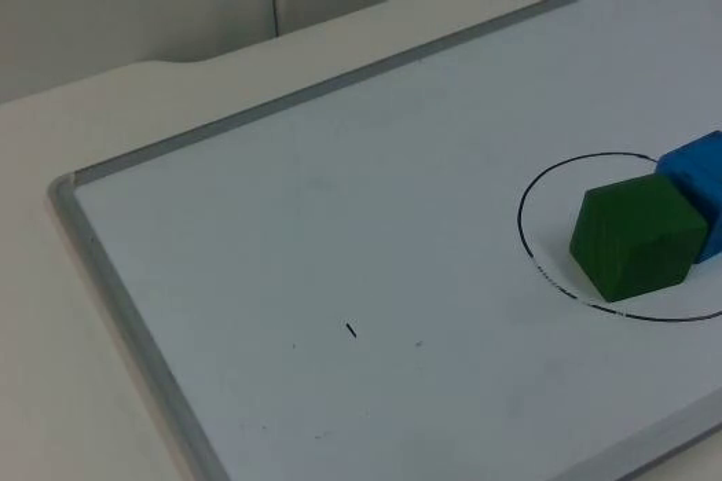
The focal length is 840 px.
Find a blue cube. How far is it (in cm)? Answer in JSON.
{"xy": [692, 165], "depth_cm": 50.2}
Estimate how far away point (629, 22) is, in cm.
70.7
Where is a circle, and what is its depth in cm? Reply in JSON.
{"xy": [546, 250], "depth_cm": 54.0}
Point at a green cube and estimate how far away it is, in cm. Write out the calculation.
Pixel: (641, 234)
Edge pixels: (624, 181), (652, 290)
Size in the image = √((652 − 624)² + (290 − 181)²) = 113 px
True size ≈ 6.7 cm
Distance from the camera = focal length × true size / size in the image = 840 × 6.7 / 113 = 49.8 cm
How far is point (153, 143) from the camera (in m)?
0.645
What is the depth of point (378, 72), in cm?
68.8
